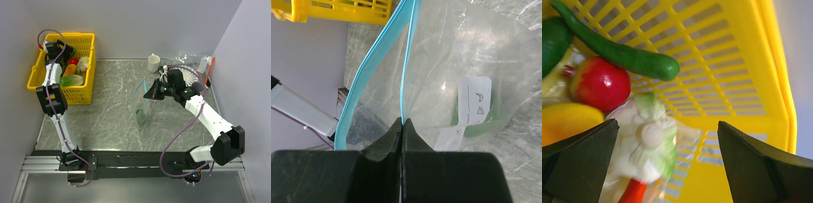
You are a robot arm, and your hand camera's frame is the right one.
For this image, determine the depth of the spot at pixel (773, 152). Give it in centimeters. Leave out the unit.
8.2

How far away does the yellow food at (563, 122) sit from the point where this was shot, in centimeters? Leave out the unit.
17.1

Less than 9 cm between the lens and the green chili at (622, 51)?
No

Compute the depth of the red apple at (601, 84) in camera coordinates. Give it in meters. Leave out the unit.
0.201

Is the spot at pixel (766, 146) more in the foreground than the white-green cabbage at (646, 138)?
Yes

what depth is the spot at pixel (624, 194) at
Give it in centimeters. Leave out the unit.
24.1

